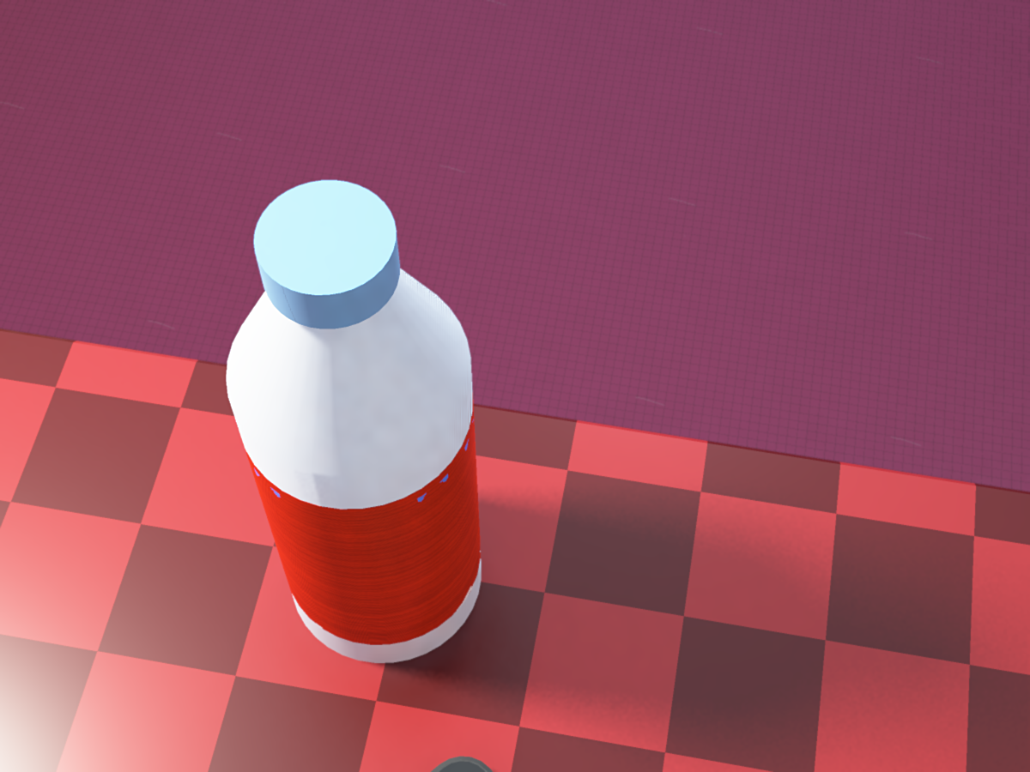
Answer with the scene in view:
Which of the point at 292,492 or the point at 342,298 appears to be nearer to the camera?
the point at 342,298

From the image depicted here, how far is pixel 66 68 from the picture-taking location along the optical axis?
5.807 feet

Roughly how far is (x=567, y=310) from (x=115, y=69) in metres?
0.614

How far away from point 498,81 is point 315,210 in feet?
4.805

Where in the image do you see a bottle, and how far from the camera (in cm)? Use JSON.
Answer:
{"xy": [359, 428], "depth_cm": 34.8}

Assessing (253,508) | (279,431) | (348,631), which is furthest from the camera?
(253,508)

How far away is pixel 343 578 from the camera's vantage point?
16.03 inches

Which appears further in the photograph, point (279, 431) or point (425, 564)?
point (425, 564)

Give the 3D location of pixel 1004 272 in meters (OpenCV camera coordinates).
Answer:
(0.517, -0.120, 1.621)

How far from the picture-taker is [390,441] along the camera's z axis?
0.353m

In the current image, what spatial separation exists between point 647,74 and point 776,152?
0.180 metres

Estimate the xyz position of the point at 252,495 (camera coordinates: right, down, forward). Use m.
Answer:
(-0.084, 0.035, 0.489)

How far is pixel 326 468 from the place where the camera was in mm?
354

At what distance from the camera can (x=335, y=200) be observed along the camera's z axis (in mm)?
329

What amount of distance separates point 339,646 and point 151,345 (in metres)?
1.172

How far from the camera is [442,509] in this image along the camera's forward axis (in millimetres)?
391

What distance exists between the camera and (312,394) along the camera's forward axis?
0.343 m

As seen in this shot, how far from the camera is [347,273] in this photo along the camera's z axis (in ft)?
1.049
